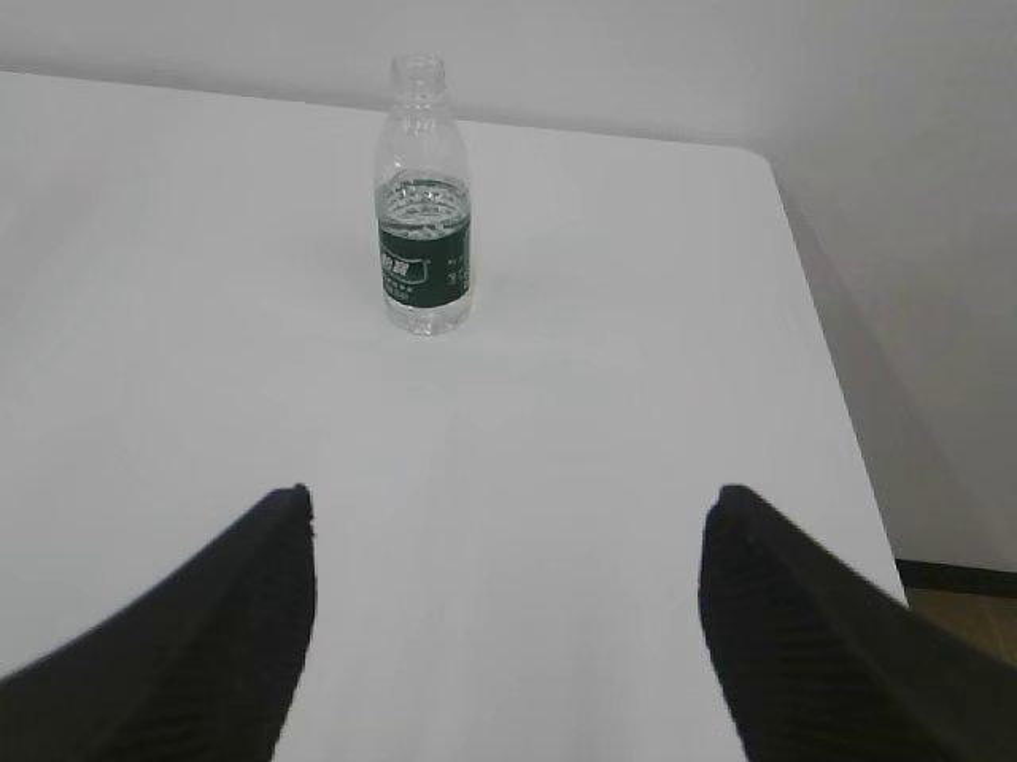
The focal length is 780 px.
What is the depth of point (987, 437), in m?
1.025
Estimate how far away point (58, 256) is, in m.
0.550
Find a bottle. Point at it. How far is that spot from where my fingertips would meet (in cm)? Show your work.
Where the fingertips would meet: pixel (504, 515), depth ≈ 12.1 cm
Bottle: pixel (421, 173), depth ≈ 45.4 cm
Forward = object depth − fingertip depth = 45.4 − 12.1 = 33.3 cm
Right of the fingertips ≈ -5.2 cm
Down from the fingertips ≈ -12.9 cm
Distance = √(forward² + right² + down²) = √(33.3² + (-5.2)² + (-12.9)²) = 36.1 cm
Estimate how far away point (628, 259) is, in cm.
60.1
